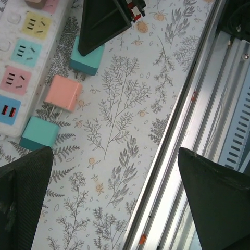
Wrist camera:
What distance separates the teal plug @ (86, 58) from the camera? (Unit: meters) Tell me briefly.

Looking through the camera, the teal plug @ (86, 58) is about 0.293 meters away.

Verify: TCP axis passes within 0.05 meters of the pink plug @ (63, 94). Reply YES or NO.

NO

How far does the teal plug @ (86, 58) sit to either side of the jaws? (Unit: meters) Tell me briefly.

Measured left/right from the fingertips, the teal plug @ (86, 58) sits 0.042 meters to the left.

